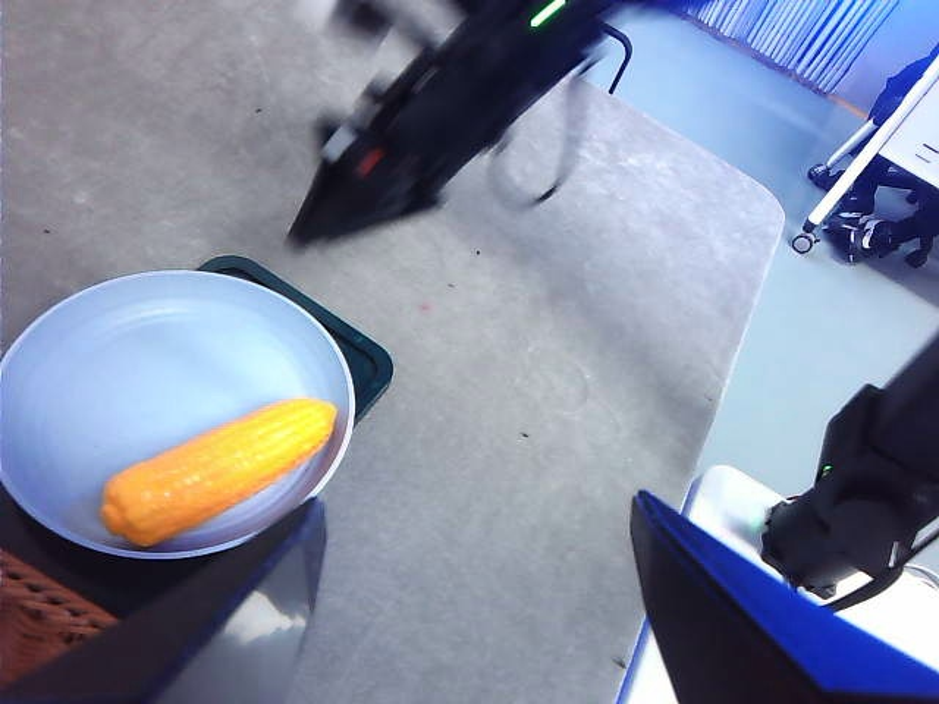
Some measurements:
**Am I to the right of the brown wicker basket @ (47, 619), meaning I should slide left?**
Yes

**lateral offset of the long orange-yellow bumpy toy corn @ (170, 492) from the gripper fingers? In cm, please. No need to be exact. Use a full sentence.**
For the fingers to line up with the long orange-yellow bumpy toy corn @ (170, 492), the hand should shift 17 centimeters left.

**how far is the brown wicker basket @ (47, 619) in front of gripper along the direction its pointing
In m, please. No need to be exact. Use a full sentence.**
The brown wicker basket @ (47, 619) lies ahead of the gripper tips, along the gripper axis, by 0.13 meters.

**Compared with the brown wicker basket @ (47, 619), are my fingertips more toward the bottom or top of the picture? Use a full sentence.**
The fingertips are nearer the top of the picture than the brown wicker basket @ (47, 619).

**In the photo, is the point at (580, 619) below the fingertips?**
Yes.

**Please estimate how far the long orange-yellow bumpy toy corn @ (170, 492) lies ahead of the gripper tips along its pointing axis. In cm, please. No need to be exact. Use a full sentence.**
Looking down the gripper's axis, the fingertips are behind the long orange-yellow bumpy toy corn @ (170, 492) by 21 centimeters.

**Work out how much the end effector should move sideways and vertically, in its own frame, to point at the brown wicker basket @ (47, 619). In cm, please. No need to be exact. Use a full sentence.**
In the tool frame, pointing the fingers straight at the brown wicker basket @ (47, 619) calls for a shift of 19 centimeters left and 14 centimeters down.

